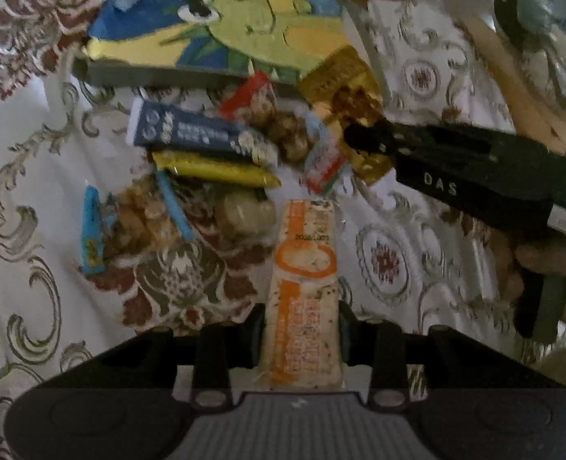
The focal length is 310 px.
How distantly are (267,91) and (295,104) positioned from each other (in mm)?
60

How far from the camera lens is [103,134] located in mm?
229

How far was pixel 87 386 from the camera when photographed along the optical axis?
0.183ft

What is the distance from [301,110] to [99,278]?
27.1 centimetres

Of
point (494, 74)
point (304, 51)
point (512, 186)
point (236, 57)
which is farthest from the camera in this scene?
point (494, 74)

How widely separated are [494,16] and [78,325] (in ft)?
2.65

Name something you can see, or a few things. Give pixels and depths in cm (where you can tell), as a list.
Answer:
- dark blue bar (199, 132): 26.6 cm
- red-topped packet (244, 94): 27.2 cm
- yellow bar (216, 167): 23.8 cm
- orange-and-white snack packet (303, 254)
- gold wrapper (342, 83)
- white floral cloth (31, 157)

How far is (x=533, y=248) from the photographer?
137mm

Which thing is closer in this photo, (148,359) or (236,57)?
(148,359)

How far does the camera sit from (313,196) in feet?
1.06

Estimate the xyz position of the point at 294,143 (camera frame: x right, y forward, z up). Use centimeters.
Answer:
(1.1, 30.3, 8.8)

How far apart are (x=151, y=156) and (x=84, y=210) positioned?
0.256ft

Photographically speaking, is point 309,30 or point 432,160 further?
point 309,30

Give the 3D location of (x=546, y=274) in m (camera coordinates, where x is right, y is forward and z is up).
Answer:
(0.160, 0.131, -0.026)

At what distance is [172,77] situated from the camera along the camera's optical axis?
254mm

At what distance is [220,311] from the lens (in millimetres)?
215

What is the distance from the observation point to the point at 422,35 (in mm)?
390

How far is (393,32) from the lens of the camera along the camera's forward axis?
404mm
